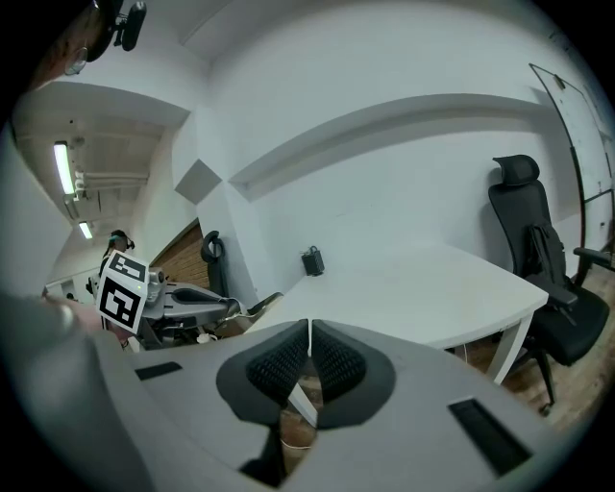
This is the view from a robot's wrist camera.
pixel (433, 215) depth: 684 millimetres
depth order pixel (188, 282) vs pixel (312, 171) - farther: pixel (188, 282)
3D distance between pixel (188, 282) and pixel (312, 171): 2423 millimetres
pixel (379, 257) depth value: 829 millimetres
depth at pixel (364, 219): 828 millimetres
